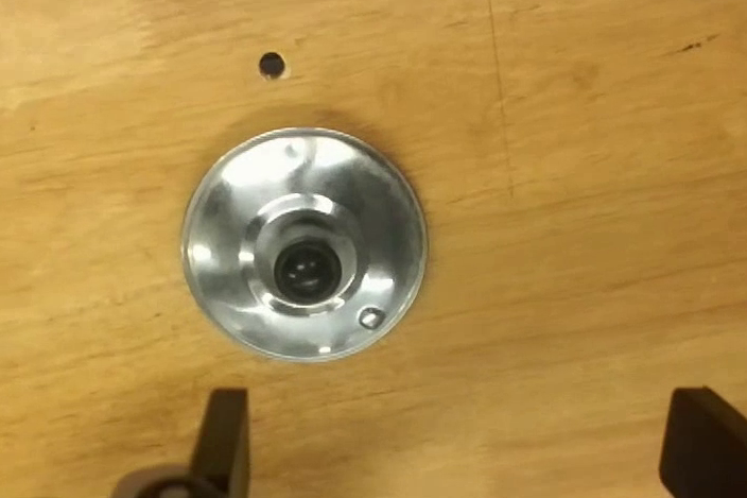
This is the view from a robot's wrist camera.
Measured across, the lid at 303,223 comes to 94 mm.
